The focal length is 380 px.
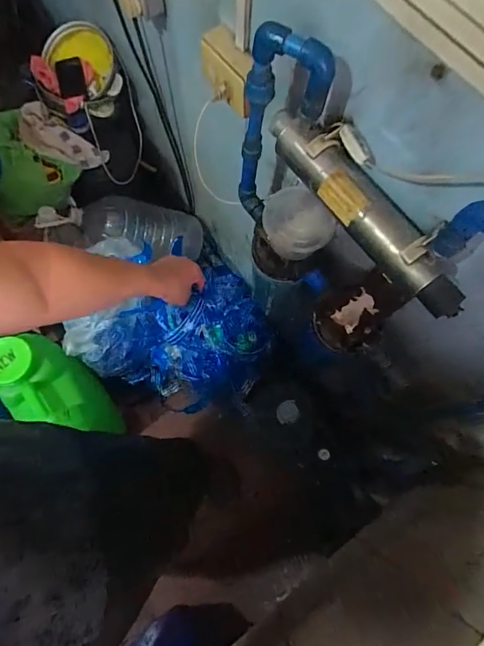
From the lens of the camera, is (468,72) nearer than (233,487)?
Yes

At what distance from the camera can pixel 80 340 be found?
1084 millimetres

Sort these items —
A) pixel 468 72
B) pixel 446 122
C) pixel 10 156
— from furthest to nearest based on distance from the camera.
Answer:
pixel 10 156 > pixel 446 122 > pixel 468 72

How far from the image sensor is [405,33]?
1.226ft

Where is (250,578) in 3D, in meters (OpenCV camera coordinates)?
(0.027, 0.779, 1.171)

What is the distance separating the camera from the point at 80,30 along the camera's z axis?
42.70 inches

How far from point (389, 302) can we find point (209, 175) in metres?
0.969

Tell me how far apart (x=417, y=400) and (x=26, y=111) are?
1.379m

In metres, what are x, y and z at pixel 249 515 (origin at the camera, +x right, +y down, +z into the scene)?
(0.025, 0.628, 1.257)

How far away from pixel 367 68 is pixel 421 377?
848 millimetres

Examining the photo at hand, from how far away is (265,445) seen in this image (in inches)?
48.63

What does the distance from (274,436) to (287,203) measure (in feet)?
2.648

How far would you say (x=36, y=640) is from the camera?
0.832 feet

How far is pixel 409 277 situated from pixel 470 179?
120 millimetres

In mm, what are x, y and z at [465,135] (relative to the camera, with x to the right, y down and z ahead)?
(225, -189, 387)

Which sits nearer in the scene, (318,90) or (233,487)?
(318,90)

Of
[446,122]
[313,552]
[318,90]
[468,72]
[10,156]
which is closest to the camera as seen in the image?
[468,72]

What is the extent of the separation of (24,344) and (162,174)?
74.2 centimetres

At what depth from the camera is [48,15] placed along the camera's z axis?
52.53 inches

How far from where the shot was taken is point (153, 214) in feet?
4.383

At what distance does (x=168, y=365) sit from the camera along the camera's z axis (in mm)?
1215

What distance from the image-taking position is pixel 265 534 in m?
1.218

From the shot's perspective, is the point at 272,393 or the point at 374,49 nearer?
the point at 374,49
